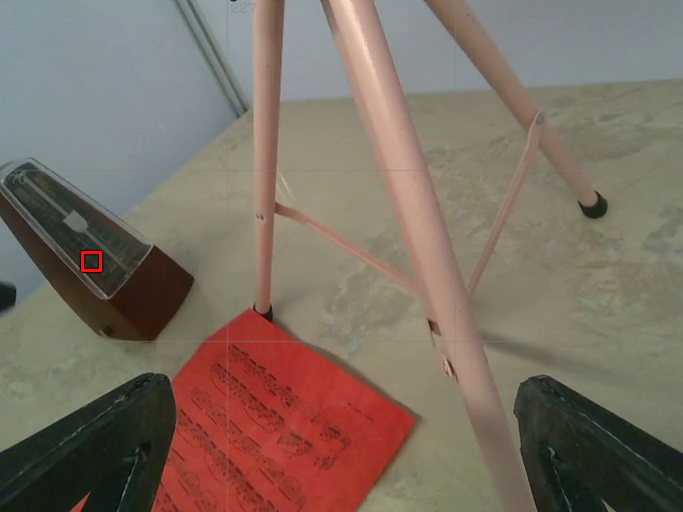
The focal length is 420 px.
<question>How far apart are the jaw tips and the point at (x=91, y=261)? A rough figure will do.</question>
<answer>15 inches</answer>
